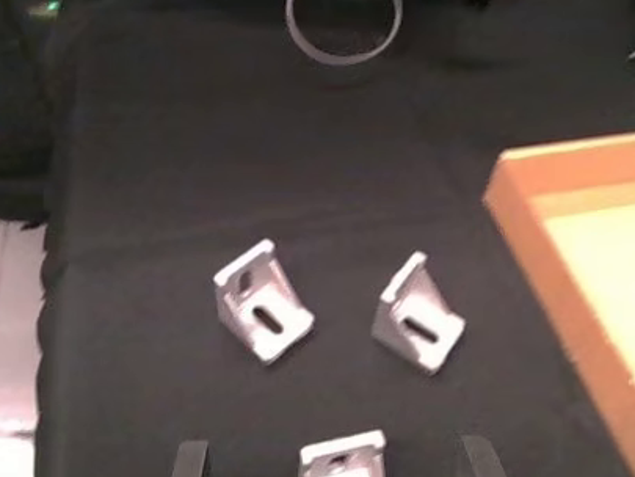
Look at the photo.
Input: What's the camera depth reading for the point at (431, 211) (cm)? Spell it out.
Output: forty centimetres
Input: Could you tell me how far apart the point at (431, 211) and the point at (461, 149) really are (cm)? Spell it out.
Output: six centimetres
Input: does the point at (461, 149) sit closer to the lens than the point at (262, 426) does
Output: nope
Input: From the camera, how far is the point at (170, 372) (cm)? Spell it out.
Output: thirty-one centimetres
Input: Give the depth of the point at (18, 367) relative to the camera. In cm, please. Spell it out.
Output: one hundred four centimetres
